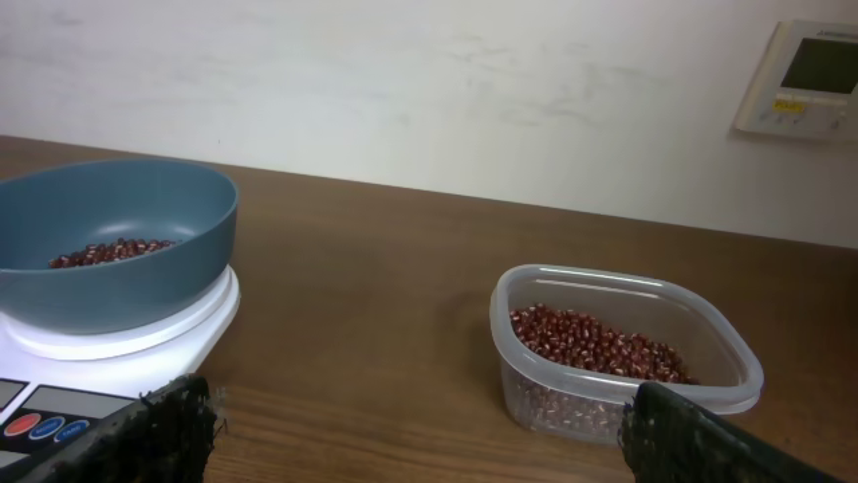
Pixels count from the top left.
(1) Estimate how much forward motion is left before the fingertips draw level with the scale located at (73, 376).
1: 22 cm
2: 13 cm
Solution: 2
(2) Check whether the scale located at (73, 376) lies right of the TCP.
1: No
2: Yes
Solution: 1
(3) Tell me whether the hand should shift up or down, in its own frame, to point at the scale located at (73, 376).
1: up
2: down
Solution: 2
